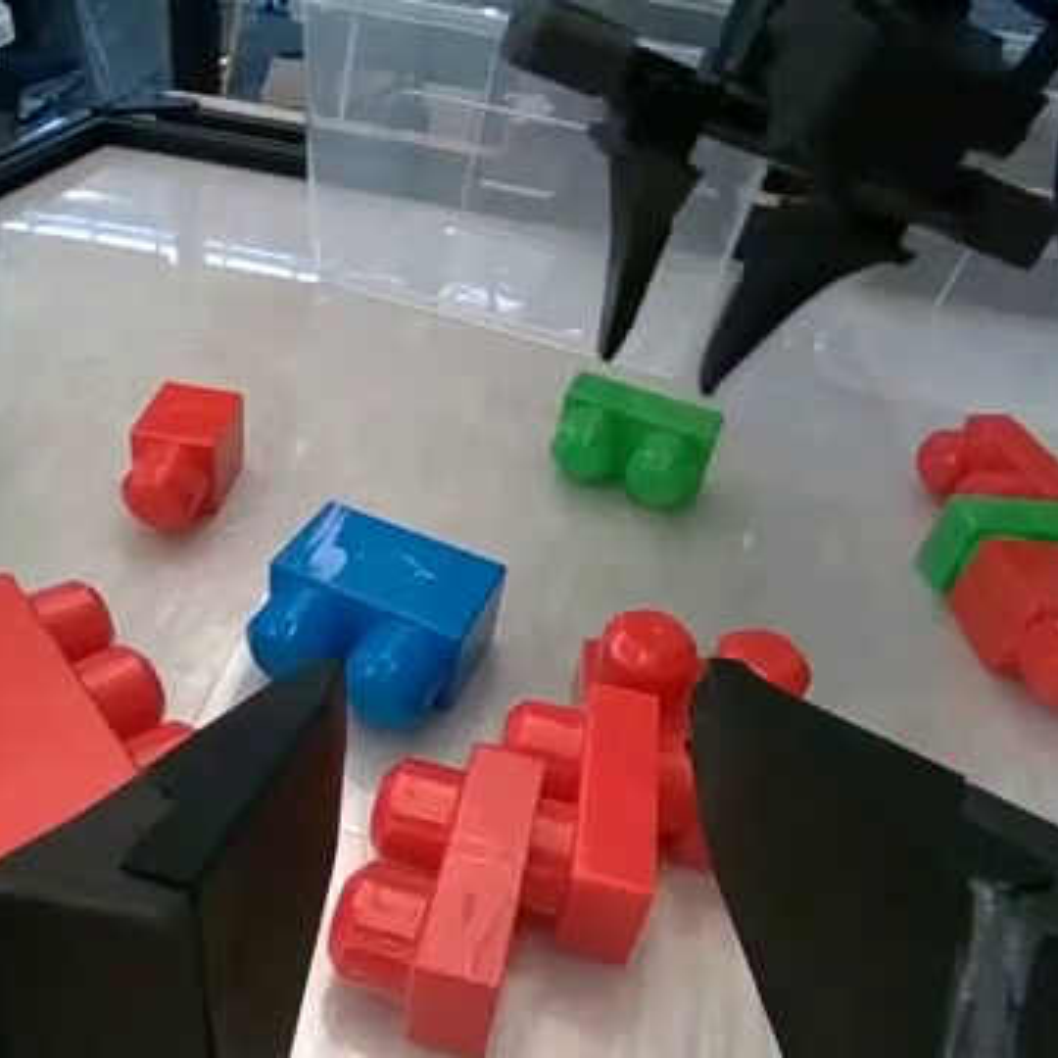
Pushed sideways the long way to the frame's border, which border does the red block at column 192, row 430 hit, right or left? Right
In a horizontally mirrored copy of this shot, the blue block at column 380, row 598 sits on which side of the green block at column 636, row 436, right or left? Right
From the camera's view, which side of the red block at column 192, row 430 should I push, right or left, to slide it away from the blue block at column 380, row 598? Right
